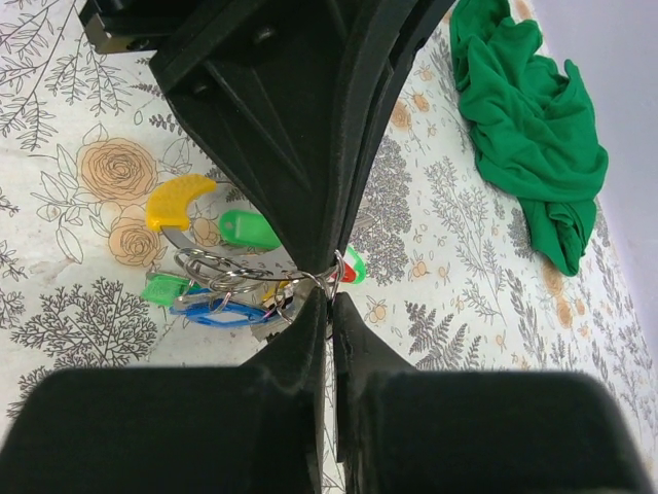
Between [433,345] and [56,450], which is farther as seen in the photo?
[433,345]

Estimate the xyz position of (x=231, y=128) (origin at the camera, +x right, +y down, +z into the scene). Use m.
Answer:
(-0.033, -0.040, 0.131)

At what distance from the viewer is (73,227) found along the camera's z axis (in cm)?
20.2

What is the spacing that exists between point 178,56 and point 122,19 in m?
0.015

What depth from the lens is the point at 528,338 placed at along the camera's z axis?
38.8 centimetres

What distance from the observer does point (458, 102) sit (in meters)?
0.413

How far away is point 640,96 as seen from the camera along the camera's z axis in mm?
515

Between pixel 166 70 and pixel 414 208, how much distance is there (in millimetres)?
256

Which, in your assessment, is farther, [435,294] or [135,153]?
[435,294]

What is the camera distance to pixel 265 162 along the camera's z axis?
0.131 meters

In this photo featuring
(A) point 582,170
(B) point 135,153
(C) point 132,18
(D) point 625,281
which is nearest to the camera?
(C) point 132,18

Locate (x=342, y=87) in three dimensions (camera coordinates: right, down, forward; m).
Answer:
(0.002, -0.040, 0.098)

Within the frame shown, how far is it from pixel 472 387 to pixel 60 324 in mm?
212

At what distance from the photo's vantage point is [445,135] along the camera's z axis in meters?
0.390

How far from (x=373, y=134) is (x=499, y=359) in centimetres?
30.0

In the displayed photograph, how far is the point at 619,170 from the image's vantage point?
1.789ft

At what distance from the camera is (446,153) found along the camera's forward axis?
0.384 metres
